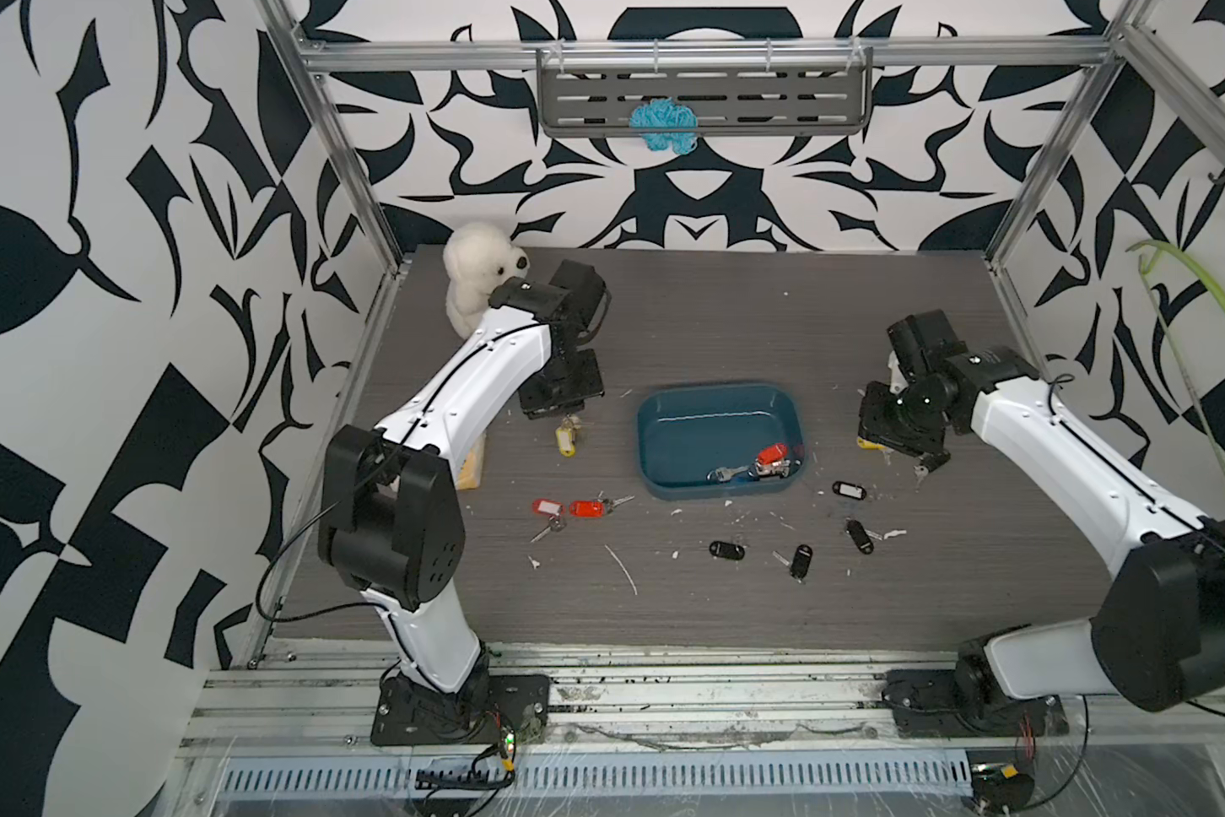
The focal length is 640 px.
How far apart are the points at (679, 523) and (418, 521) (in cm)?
50.8
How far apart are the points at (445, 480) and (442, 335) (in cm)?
67.6
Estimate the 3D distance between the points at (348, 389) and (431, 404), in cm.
69.1
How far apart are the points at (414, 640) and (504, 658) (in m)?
0.295
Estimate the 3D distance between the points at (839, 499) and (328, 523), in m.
0.678
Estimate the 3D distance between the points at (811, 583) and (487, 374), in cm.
55.3
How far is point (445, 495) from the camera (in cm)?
47.0
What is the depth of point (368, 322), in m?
1.187
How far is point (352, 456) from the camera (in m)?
0.468
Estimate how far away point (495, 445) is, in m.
0.966
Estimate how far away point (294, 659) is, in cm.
81.6
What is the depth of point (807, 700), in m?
0.766
